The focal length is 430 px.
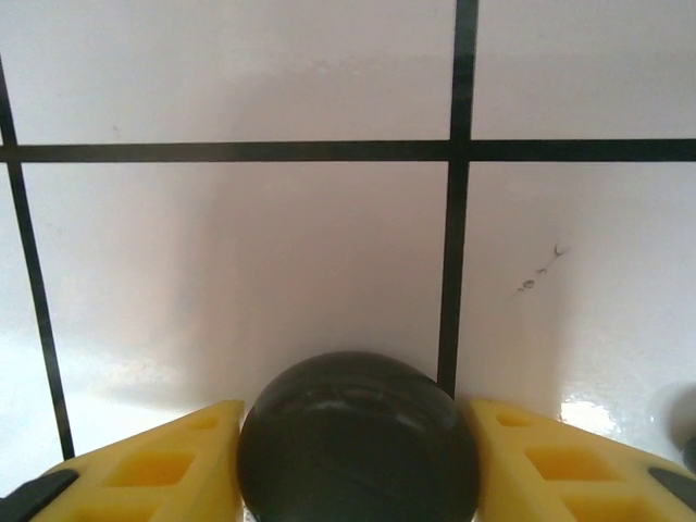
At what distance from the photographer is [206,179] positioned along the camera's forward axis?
9.1 centimetres

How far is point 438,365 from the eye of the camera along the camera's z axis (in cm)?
9.2

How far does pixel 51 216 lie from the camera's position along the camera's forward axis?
100mm

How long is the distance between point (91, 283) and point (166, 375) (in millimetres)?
29

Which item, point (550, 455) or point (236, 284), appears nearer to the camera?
point (550, 455)

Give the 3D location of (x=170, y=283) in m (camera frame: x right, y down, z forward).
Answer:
(-0.041, 0.004, 0.099)

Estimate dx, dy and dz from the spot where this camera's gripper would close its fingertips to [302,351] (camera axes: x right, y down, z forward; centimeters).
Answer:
(-1.2, -1.5, 0.4)

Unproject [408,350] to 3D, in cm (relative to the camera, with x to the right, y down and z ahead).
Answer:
(1.3, 1.8, 9.2)

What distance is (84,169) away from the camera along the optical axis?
95 mm

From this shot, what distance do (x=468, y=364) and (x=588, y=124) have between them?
0.169 ft

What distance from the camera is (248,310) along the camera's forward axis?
9.7 cm

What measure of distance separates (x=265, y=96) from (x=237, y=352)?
0.186 ft

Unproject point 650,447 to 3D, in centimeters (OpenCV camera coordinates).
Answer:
(6.3, 3.8, 8.8)

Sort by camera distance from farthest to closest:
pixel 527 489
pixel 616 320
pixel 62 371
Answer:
pixel 62 371 > pixel 616 320 > pixel 527 489

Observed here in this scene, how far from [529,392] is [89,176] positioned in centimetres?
10.7

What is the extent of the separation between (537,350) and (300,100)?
6.9 cm

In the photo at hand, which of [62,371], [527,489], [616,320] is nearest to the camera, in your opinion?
[527,489]

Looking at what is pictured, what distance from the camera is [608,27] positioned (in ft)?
0.236

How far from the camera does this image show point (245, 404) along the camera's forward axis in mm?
103

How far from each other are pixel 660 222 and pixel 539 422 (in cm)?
4.3

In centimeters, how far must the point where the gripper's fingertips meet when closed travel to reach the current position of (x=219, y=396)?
3.5

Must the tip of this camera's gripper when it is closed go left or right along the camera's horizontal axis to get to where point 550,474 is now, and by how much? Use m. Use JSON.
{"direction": "right", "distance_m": 0.031}

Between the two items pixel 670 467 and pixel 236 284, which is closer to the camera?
pixel 670 467

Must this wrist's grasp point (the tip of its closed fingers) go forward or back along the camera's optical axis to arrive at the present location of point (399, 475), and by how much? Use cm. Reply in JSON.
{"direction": "back", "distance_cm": 1.7}

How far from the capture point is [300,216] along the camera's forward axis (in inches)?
3.52

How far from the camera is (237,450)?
3.15 inches
